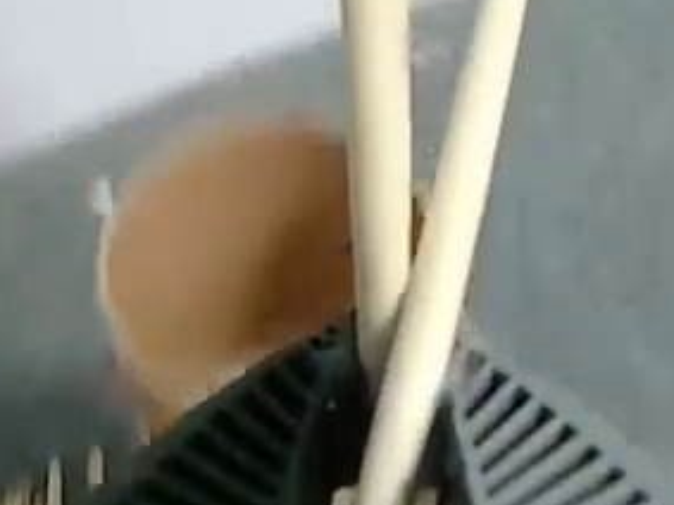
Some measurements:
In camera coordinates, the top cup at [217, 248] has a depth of 26.7 centimeters.
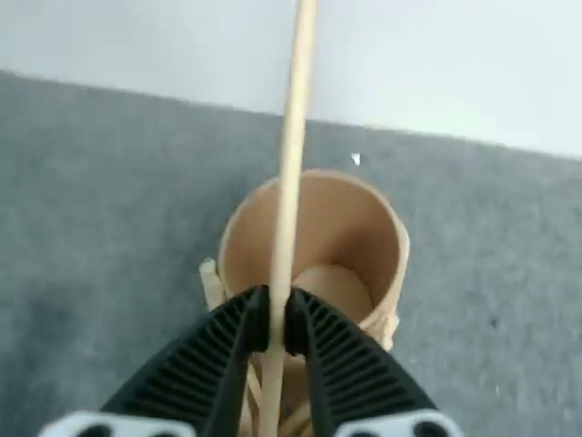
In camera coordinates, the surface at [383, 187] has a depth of 39.0 centimeters.
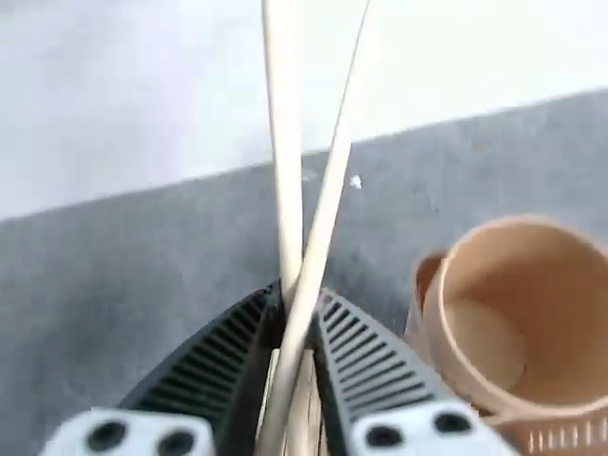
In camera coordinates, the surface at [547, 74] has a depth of 41.3 centimeters.
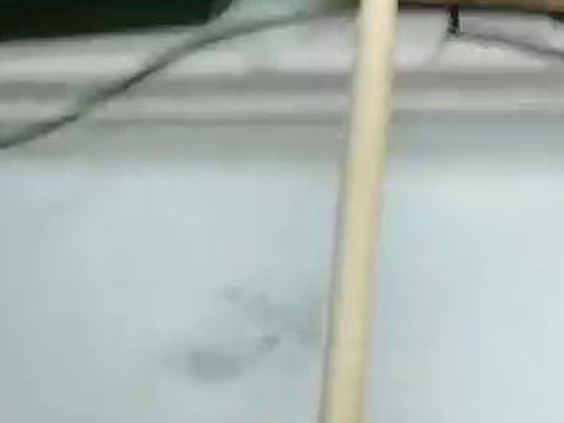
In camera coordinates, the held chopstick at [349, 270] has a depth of 13.4 centimeters.
